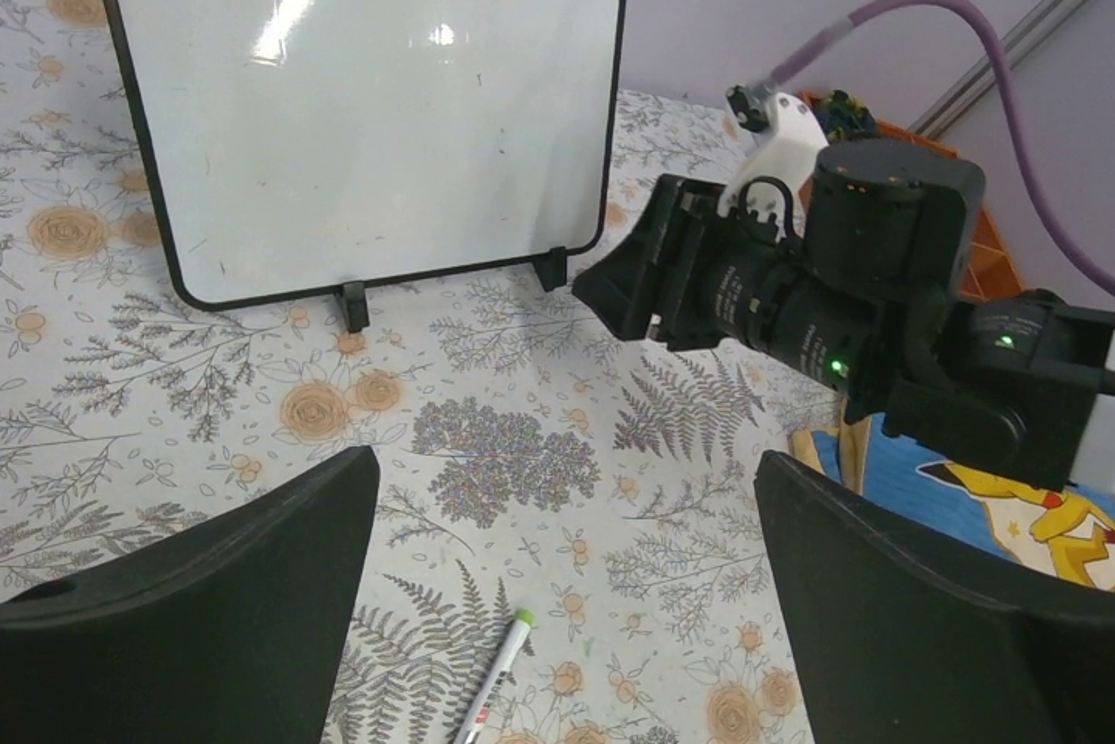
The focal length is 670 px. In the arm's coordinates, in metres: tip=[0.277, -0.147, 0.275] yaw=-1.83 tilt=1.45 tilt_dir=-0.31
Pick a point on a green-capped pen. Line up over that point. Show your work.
Green-capped pen: pixel (504, 654)
Going straight down, the gripper lands at: (381, 657)
Error right in the picture ≈ 0.065 m
Error up in the picture ≈ 0.004 m
Picture right, in the arm's axes = (cos(yaw), sin(yaw)) = (cos(-1.83), sin(-1.83)) = (-0.256, -0.967)
Picture up, in the arm's axes = (-sin(yaw), cos(yaw)) = (0.967, -0.256)
Move = error right * picture right + error up * picture up = 0.065 * (-0.256, -0.967) + 0.004 * (0.967, -0.256) = (-0.013, -0.064) m
Goal = tip + move = (0.277, -0.147) + (-0.013, -0.064) = (0.264, -0.211) m
Length of the move = sqrt((-0.013)^2 + (-0.064)^2) = 0.065 m
Lined up before moving (within 0.02 m)? 0.065 >= 0.02, so no
